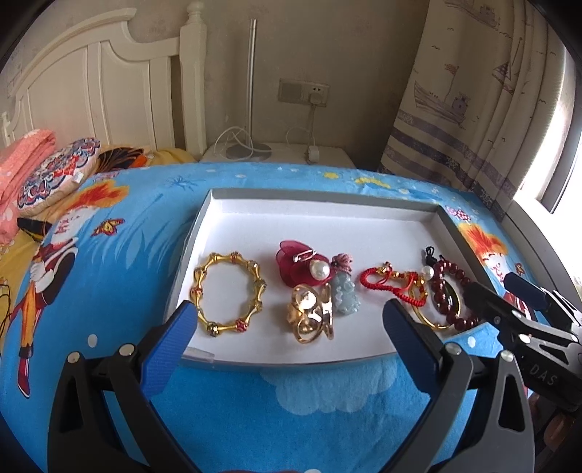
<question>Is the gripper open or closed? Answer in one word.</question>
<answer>Open</answer>
<question>From where this photo was taken, how far away is the surface at column 167, row 404, in inches? Leave out the unit.</question>
<answer>4.1</answer>
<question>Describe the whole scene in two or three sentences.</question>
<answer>A white tray holding several pieces of jewelry sits on a bright blue patterned cloth, with black gripper parts in the foreground. Behind it are a white headboard, a wall socket with a plug and cable, and a patterned curtain. Some colorful fabric or cushions are at the left.</answer>
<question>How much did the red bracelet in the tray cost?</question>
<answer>The photo doesn't show what the red bracelet cost, so I can't tell.</answer>
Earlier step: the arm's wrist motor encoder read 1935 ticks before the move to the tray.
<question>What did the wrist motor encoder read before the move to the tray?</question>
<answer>It read 1935 ticks.</answer>
